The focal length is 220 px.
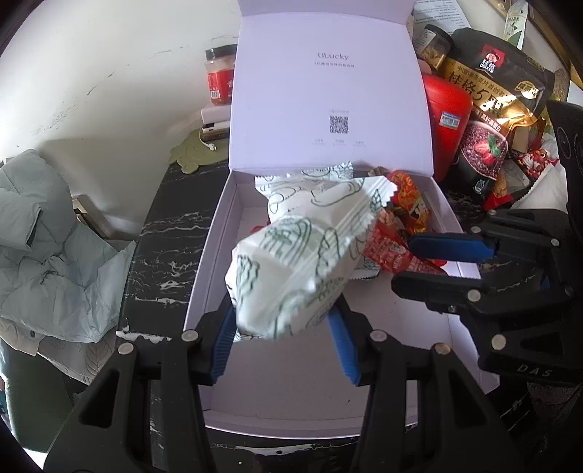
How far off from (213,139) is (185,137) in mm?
115

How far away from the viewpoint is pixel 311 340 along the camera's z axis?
167 mm

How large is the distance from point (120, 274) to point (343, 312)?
57.3 cm

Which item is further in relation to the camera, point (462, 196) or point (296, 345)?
point (462, 196)

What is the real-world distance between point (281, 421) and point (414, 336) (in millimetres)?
132

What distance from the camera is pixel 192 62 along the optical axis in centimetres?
30.0

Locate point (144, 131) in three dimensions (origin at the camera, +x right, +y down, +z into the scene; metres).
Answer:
(-0.315, -0.228, 0.394)

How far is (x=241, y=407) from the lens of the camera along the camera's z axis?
13.3 centimetres

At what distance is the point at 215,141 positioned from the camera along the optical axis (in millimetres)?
366

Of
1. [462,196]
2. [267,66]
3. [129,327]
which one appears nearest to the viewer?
[129,327]

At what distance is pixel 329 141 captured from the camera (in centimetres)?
20.7

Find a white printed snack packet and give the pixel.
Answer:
[292,277]

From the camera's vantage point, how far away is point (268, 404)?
13.4cm

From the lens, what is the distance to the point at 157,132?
403 mm

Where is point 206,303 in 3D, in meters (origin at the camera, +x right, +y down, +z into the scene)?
(-0.059, 0.053, 0.155)

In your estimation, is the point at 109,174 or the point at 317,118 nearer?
the point at 317,118

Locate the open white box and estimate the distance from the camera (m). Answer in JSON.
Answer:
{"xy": [204, 284], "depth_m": 0.155}

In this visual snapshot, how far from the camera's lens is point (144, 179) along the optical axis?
1.620 feet

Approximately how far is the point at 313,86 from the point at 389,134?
0.095m
